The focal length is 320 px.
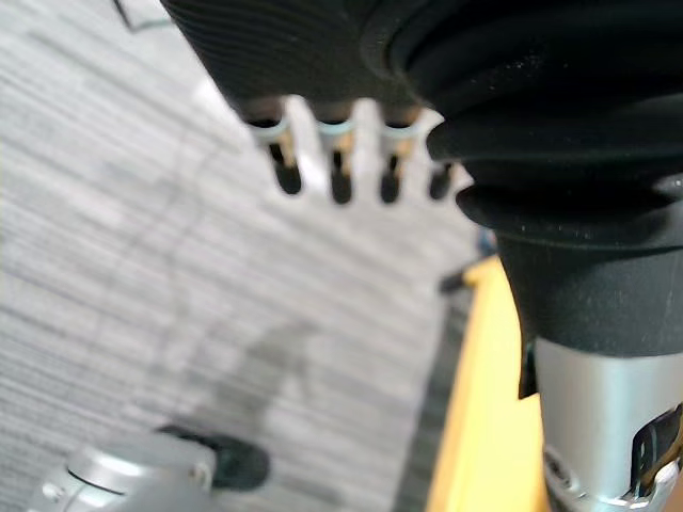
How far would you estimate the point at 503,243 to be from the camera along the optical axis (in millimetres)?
79

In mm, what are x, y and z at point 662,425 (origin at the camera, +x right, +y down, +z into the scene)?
(72, 37, 75)

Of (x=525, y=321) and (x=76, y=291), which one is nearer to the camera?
(x=525, y=321)

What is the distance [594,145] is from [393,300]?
26.37 inches

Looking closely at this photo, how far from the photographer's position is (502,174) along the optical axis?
0.067m

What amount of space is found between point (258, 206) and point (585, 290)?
63.2 cm

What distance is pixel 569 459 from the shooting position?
0.095m

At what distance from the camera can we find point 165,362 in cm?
50.7

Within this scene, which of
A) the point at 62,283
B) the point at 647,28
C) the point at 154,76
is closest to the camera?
the point at 647,28

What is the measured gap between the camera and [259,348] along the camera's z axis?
567mm

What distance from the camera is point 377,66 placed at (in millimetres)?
70

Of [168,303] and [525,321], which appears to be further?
[168,303]

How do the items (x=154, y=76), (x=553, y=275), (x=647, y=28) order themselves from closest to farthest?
(x=647, y=28)
(x=553, y=275)
(x=154, y=76)

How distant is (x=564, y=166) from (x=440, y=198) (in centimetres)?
9.7

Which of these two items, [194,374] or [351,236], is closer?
[194,374]

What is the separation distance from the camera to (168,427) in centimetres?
48.5

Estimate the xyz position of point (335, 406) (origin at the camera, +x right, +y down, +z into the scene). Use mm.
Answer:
(-29, 259, 593)

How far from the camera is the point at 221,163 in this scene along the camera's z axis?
0.636m

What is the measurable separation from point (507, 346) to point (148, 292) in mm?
591

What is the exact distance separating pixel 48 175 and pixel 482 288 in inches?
29.36

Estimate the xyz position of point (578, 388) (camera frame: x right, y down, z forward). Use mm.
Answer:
(54, 29, 77)

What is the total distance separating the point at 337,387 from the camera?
0.604 meters
